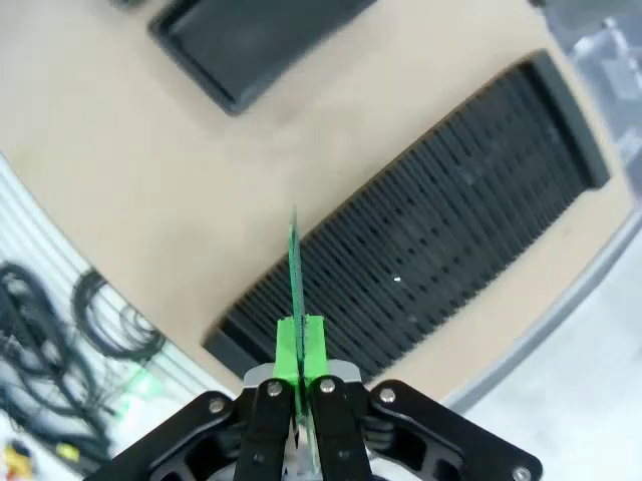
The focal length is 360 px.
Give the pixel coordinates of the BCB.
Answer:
(293, 263)

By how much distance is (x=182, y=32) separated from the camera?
0.30 meters

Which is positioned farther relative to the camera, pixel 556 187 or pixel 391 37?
pixel 556 187

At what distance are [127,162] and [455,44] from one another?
369mm

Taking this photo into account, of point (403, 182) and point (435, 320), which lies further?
point (435, 320)

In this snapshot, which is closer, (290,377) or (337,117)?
(290,377)

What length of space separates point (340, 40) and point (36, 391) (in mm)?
821

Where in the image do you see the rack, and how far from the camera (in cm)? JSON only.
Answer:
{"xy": [441, 230], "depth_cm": 36.2}

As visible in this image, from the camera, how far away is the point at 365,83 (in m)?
0.33

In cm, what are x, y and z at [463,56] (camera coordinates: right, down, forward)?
(15.2, -20.6, 33.0)

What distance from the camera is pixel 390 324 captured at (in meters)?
0.39

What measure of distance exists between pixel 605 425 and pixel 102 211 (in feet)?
4.50

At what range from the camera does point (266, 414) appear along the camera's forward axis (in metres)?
0.09

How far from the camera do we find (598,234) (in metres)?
0.40

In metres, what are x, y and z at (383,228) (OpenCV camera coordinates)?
(0.062, -0.020, 0.356)

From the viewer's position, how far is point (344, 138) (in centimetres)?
34.8

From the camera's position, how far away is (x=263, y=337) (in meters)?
0.38

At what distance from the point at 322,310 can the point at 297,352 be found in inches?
10.01

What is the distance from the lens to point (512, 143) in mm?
339
